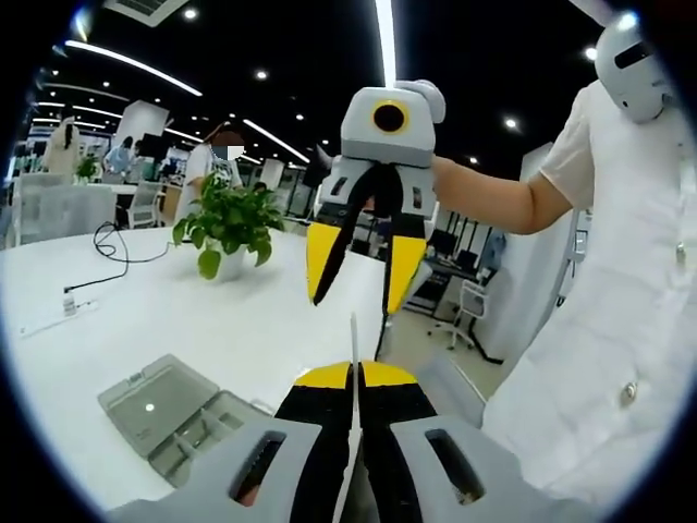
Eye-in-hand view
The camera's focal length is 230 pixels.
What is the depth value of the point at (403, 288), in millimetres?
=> 121 mm
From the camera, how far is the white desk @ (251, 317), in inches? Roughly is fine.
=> 20 in
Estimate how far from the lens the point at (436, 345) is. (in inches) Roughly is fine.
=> 86 in
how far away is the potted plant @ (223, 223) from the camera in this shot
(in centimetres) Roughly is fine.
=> 57 cm
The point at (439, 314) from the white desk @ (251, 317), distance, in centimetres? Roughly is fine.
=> 286 cm
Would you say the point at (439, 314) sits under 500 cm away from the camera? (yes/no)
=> yes
